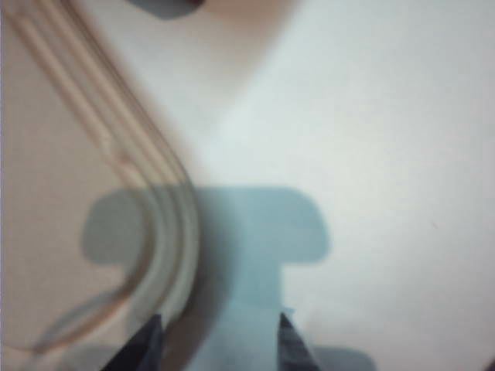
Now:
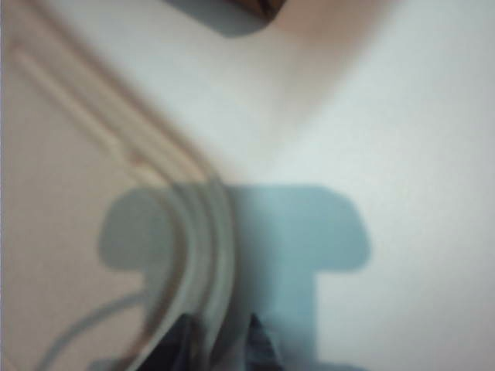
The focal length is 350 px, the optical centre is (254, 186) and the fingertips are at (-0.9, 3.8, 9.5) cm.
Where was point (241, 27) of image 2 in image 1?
[175, 11]
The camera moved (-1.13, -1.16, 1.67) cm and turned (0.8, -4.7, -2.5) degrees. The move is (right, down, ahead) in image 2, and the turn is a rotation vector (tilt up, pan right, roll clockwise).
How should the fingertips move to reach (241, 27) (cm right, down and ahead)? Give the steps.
Match in image 1: (175, 11)
Lens distortion: small
Corrected for the turn = (175, 11) rotated by (-0.8, 4.7, 2.5) degrees = (213, 17)
Parallax in x = 213 - 241 = -28 px
Pixels from centre = 213 - 254 = -41 px
Depth = (focal length * move right - pixels from centre * move ahead) / parallax = (350 * (-1.13) - (-41) * 1.67) / (-28) = (-395.5 - (-68.47)) / (-28) = -327.03 / (-28) = 11.7 cm
Right of the camera = (x - centre x) * depth / focal length = (241 - 254) * 11.7 / 350 = -0.4 cm
Down from the camera = (y - centre y) * depth / focal length = (27 - 186) * 11.7 / 350 = -5.3 cm
Offset = (right, down, depth) - fingertips = (-0.4, -5.3, 11.7) - (-0.9, 3.8, 9.5) = (0.5, -9.1, 2.2) cm
Between the fingers? no
